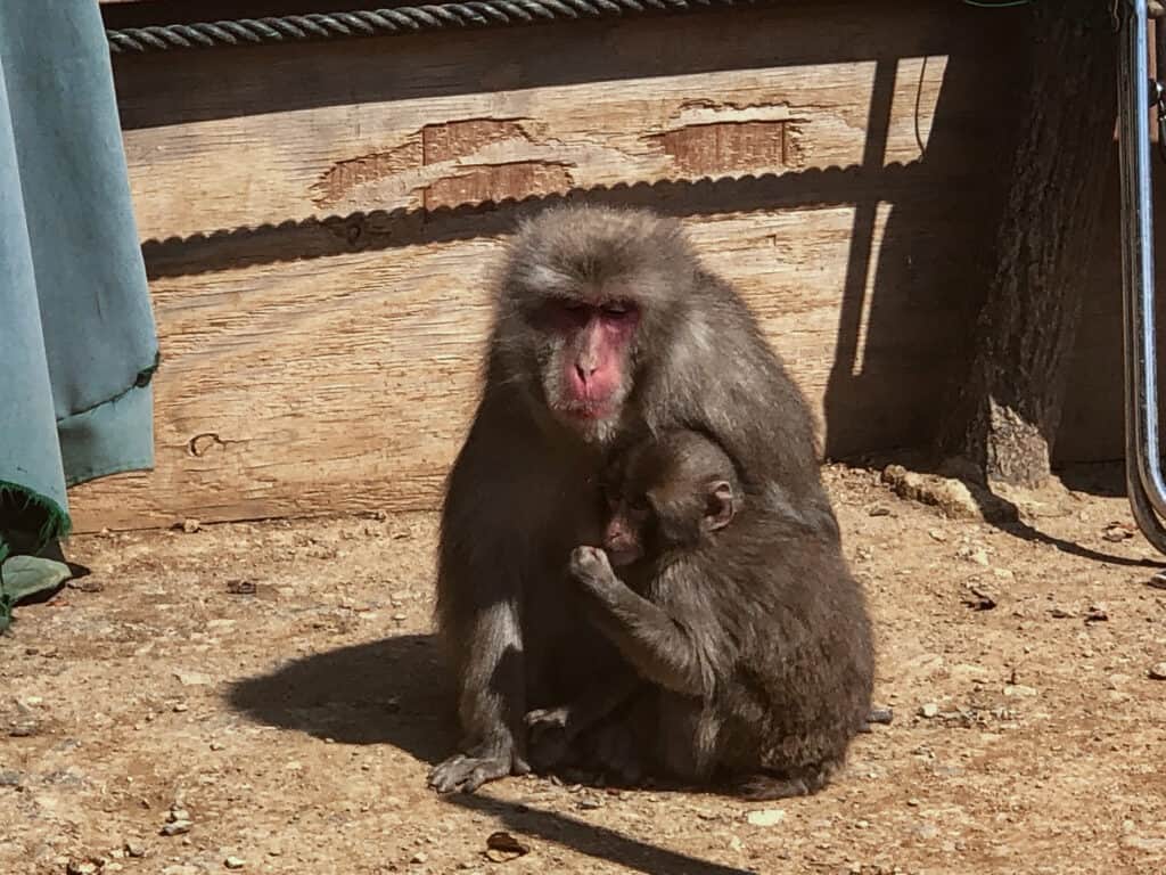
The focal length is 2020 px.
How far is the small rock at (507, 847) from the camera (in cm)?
417.6
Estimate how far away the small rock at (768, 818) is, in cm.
441.8
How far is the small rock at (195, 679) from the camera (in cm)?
524.2
